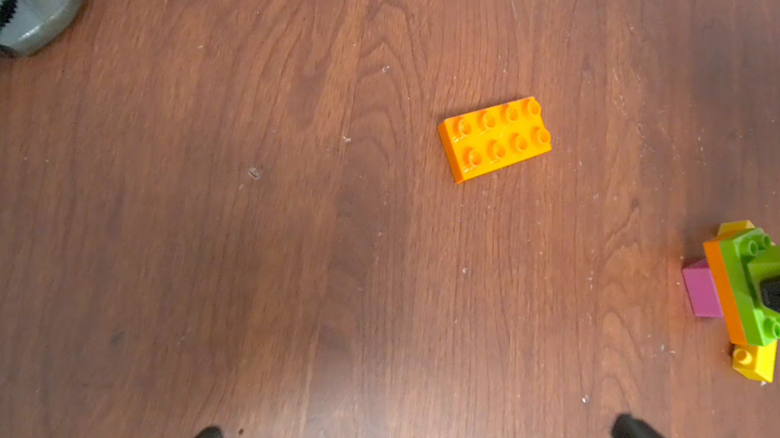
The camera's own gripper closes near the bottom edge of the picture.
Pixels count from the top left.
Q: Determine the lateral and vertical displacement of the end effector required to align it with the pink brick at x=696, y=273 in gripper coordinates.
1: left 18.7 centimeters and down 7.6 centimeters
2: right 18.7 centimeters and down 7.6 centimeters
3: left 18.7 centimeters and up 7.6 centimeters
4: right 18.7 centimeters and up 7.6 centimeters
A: 2
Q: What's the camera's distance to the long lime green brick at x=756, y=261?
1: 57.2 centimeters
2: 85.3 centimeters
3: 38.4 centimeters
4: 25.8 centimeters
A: 4
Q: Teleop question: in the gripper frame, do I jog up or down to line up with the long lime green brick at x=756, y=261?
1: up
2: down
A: 2
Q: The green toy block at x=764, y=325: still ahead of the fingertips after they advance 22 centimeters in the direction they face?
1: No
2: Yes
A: 1
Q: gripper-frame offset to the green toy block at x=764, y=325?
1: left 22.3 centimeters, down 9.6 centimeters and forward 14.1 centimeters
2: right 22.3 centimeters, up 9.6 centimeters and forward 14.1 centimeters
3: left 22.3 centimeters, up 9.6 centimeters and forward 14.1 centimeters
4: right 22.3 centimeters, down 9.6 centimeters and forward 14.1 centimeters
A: 4
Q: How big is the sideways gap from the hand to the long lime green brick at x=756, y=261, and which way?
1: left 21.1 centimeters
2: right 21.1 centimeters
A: 2
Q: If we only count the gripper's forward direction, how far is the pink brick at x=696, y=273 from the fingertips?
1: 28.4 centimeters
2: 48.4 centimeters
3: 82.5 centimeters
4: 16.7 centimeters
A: 4
